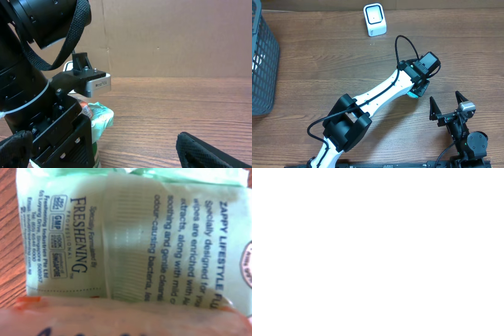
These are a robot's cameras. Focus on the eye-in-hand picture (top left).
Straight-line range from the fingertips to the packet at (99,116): 4.6 inches.
